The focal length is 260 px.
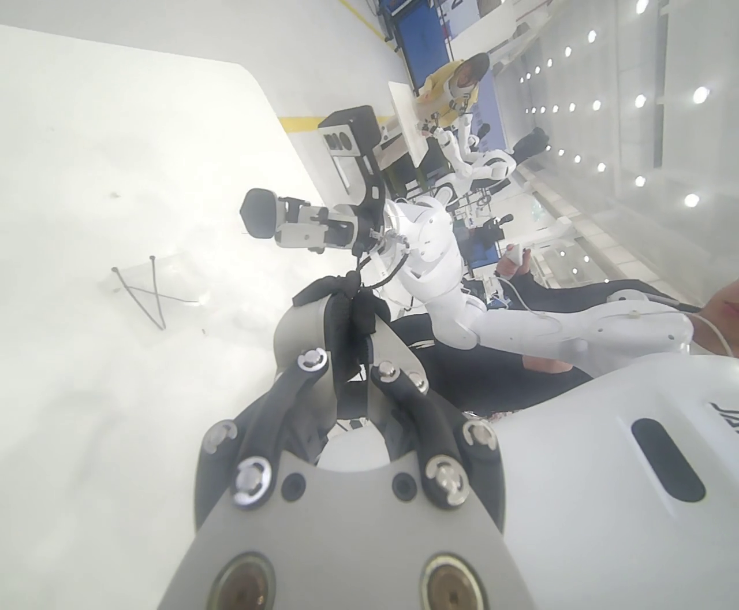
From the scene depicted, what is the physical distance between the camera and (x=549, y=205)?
18.164ft

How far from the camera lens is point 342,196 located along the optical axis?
228.7 centimetres

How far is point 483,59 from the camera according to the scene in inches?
79.61

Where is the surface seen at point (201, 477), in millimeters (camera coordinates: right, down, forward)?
(-38, 43, 64)

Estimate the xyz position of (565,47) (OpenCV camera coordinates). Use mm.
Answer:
(3839, -4671, 4701)

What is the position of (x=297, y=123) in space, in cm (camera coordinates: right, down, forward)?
(-43.9, -136.2, 195.3)

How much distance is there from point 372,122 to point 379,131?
0.010 meters

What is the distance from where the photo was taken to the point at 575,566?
0.223 metres

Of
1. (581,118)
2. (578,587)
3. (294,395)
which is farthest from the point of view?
(581,118)

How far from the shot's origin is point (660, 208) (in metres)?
4.040

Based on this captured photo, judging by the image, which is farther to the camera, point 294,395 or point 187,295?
point 187,295

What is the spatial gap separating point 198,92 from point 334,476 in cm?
66.7

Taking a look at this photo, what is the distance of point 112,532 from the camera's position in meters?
0.267

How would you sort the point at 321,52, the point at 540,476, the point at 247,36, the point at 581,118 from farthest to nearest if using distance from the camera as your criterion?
the point at 581,118 → the point at 321,52 → the point at 247,36 → the point at 540,476

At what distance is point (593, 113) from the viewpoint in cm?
461.2

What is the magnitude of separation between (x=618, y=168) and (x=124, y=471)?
271.81 inches

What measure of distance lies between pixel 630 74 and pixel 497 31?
242.4 cm

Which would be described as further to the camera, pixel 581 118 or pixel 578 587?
pixel 581 118

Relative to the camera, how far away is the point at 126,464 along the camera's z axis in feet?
0.946

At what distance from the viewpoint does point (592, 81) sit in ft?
14.663

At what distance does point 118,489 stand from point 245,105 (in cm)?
70.8

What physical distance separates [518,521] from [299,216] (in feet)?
1.330

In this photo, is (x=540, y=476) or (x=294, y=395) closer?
(x=294, y=395)
